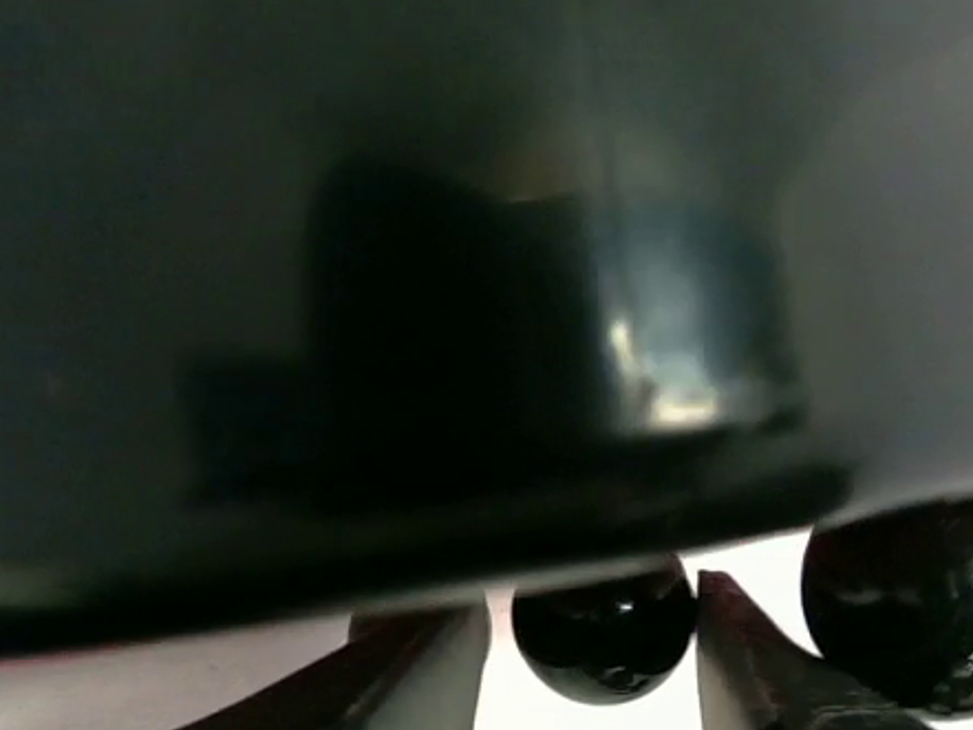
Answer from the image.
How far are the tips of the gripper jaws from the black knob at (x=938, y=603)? 66mm
